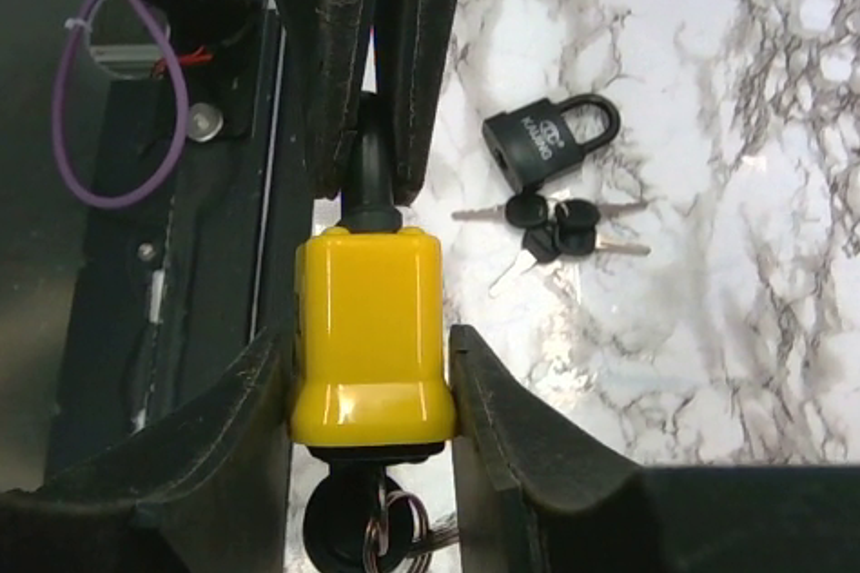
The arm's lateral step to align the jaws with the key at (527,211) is 8.9 cm to the right.
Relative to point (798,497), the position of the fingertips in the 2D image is higher.
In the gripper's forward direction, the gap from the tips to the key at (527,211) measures 24.1 cm.
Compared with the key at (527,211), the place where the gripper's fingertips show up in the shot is lower.
